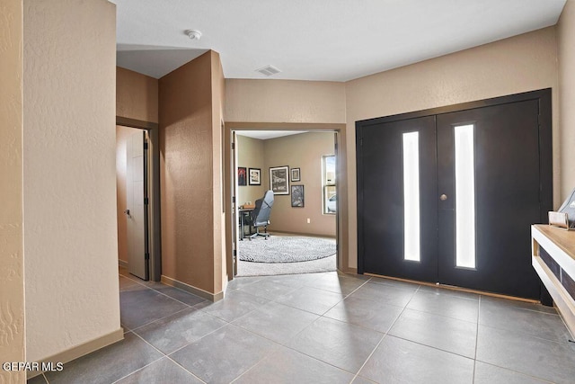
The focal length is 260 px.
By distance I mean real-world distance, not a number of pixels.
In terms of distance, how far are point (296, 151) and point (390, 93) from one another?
14.0 ft

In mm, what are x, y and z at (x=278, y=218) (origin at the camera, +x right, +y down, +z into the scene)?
(-256, 782, 7895)

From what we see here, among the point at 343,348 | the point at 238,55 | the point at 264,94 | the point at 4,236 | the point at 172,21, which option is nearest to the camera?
the point at 4,236

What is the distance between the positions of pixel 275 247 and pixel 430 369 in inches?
161

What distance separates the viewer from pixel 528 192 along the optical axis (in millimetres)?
2705

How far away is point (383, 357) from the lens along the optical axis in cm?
185

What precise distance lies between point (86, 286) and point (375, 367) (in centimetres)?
215

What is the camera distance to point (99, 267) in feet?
6.70

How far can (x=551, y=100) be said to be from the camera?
2592 millimetres

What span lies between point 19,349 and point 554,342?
310 centimetres

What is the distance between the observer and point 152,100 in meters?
3.52

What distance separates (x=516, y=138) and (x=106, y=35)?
3.97 metres

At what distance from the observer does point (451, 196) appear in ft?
10.2

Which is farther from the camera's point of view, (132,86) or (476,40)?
(132,86)

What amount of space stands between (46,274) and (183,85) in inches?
93.6

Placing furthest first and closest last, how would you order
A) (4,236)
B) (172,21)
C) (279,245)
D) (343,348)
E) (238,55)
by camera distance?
1. (279,245)
2. (238,55)
3. (172,21)
4. (343,348)
5. (4,236)

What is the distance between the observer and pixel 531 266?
8.85 feet

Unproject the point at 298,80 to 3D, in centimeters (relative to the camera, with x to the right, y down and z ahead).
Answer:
(16, -159, 375)

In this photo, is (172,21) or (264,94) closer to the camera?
(172,21)

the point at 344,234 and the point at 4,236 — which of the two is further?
the point at 344,234

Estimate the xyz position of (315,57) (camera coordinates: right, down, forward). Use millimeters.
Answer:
(336, -1600, 3121)

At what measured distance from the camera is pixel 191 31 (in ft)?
8.38

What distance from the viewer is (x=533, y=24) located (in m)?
2.54
